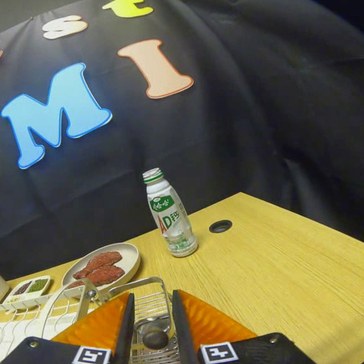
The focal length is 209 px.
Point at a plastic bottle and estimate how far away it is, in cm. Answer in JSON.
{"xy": [170, 213], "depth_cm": 37.6}
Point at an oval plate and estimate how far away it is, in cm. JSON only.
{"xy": [126, 257], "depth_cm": 47.0}
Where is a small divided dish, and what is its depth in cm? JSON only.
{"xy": [29, 287], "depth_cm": 48.6}
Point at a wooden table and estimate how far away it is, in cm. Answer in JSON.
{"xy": [299, 280], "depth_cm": 20.9}
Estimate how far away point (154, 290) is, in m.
0.33
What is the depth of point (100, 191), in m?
0.62
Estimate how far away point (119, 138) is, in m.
0.59
